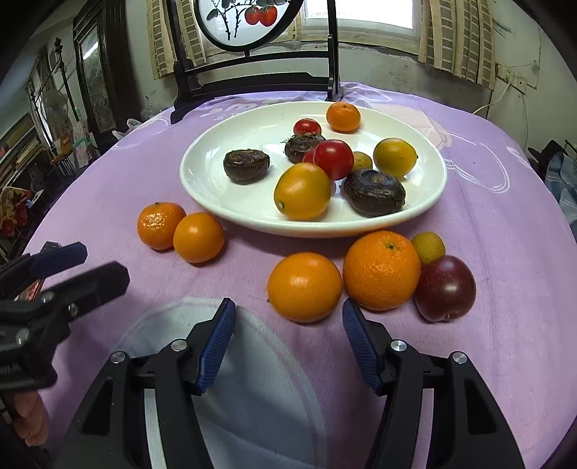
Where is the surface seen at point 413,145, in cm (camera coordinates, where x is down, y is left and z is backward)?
(-11.2, -13.8, -20.2)

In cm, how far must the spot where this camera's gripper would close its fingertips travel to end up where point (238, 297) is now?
3.3

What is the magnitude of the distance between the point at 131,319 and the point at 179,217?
87 millimetres

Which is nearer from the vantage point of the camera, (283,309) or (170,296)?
(283,309)

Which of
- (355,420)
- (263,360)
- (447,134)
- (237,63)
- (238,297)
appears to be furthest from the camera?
(237,63)

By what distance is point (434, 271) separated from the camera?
0.103 metres

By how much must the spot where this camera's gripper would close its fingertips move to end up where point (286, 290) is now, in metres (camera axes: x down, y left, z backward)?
(-0.014, 0.003, 0.022)

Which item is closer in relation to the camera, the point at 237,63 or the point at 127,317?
the point at 127,317

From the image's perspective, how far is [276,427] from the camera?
3.33 inches

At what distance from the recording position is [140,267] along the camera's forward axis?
153 millimetres

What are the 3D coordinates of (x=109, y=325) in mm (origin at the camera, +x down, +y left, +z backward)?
(62, 139, -121)

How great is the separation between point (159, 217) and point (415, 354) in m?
0.178

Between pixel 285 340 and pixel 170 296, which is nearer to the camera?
pixel 285 340

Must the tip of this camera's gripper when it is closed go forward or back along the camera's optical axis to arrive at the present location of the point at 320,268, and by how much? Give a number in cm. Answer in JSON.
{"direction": "back", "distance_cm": 2.1}

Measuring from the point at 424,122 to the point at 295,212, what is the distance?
11.72 inches

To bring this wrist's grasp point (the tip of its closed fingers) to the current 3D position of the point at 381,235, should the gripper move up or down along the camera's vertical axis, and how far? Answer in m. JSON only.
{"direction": "up", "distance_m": 0.042}

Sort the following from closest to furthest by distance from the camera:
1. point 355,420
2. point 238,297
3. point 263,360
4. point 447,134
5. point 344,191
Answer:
point 355,420 < point 263,360 < point 238,297 < point 344,191 < point 447,134

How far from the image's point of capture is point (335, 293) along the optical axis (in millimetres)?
108

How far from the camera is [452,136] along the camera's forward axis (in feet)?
0.801

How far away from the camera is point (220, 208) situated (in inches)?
5.13

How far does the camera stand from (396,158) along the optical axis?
0.166 metres

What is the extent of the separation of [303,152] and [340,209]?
7.1cm

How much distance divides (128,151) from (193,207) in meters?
0.287

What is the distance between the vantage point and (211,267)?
149mm

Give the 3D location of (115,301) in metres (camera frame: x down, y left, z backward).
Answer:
(0.045, 0.141, -0.135)

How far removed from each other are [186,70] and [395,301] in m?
0.583

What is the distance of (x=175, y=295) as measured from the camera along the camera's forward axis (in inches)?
5.39
